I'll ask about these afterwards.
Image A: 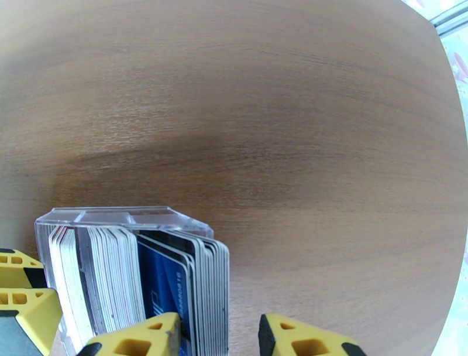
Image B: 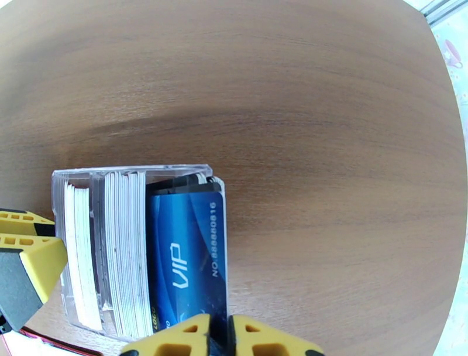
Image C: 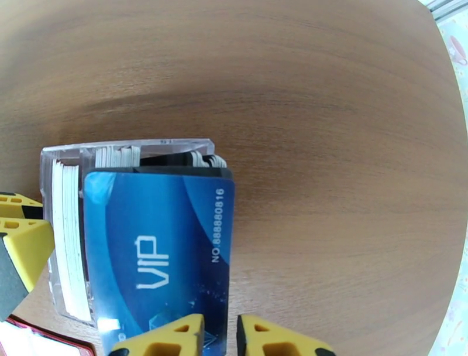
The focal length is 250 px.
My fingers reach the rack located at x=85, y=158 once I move 6.9 centimeters to the left, 5.4 centimeters up and 3.7 centimeters forward.
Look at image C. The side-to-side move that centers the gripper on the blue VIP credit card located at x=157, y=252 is 2.8 centimeters to the left.
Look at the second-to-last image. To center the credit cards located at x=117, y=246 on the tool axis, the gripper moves 6.0 centimeters to the left and 0.7 centimeters up.
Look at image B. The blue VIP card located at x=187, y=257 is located 3.1 centimeters from the end effector's fingertips.
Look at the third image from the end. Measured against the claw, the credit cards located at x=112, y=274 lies left.
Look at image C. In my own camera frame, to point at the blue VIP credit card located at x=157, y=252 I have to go up.
